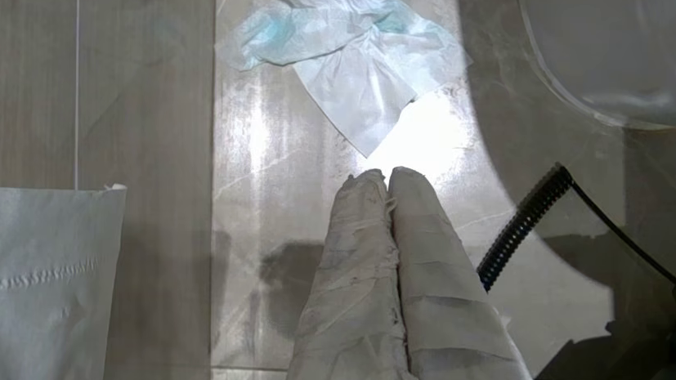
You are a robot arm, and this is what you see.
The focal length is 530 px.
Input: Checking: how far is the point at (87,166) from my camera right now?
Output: 347 millimetres
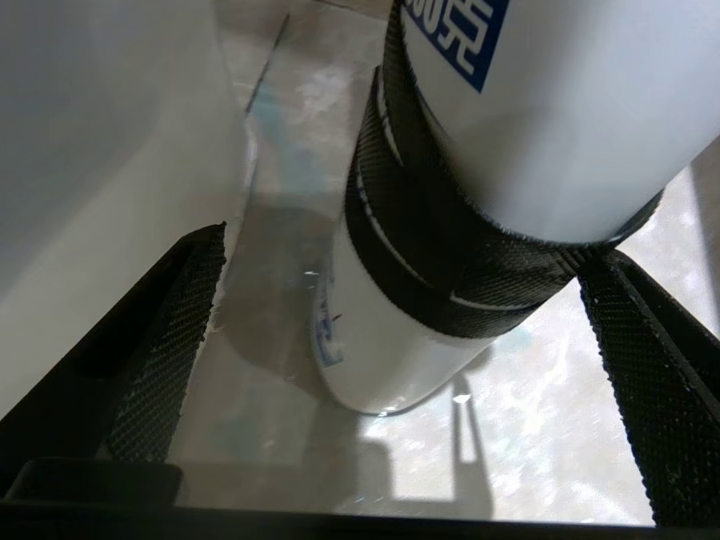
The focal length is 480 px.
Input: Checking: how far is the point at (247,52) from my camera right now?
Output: 355 millimetres
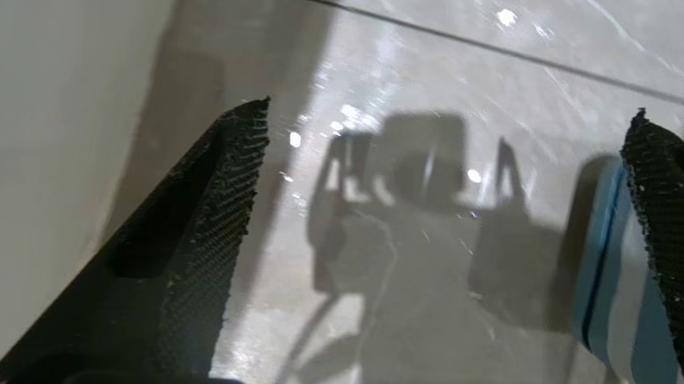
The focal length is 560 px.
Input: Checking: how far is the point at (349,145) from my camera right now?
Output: 298 millimetres
